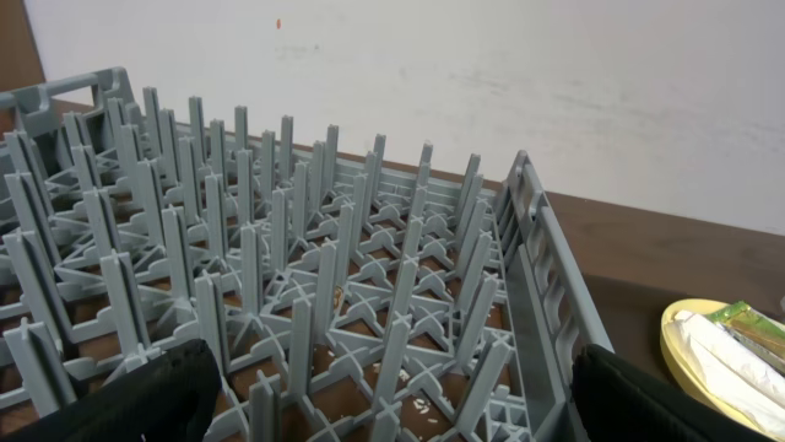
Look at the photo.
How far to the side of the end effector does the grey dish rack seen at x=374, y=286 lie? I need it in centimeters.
1.9 centimeters to the left, more or less.
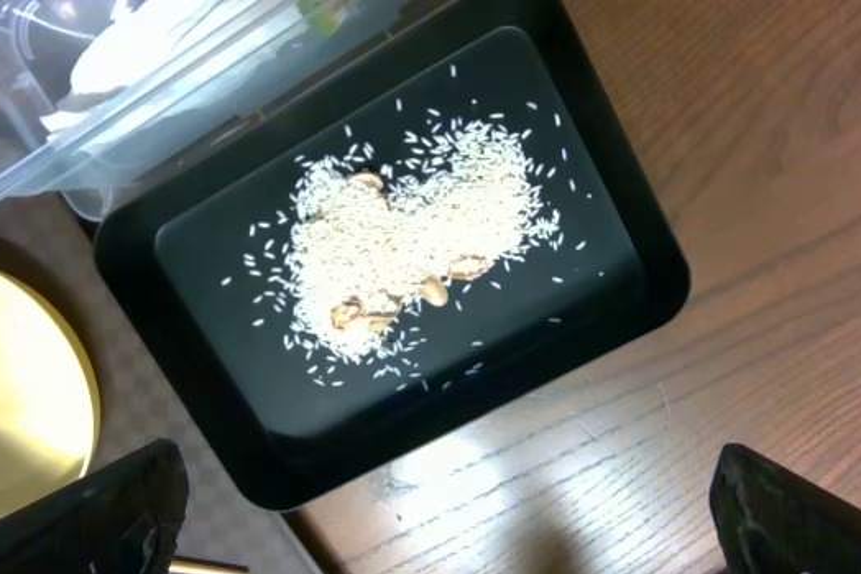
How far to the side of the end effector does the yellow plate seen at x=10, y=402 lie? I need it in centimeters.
27.3 centimeters to the left, more or less.
